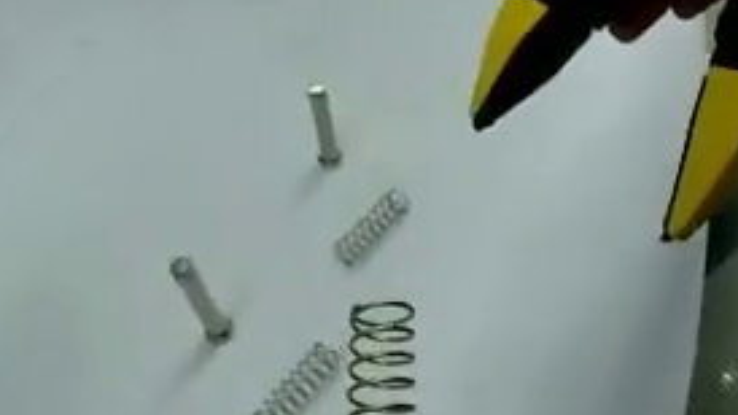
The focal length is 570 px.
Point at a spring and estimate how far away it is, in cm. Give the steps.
Position in the image: (359, 241)
Edges: (340, 260), (405, 195)
Apparent size = √((405 - 340)² + (260 - 195)²) = 92 px
Physical size ≈ 5.5 cm
Distance = focal length × physical size / apparent size = 570 × 5.5 / 92 = 34.1 cm
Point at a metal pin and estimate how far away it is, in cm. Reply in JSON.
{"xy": [216, 322], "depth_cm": 27.5}
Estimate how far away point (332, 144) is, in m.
0.362
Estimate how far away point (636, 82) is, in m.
0.403
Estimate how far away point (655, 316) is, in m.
0.265
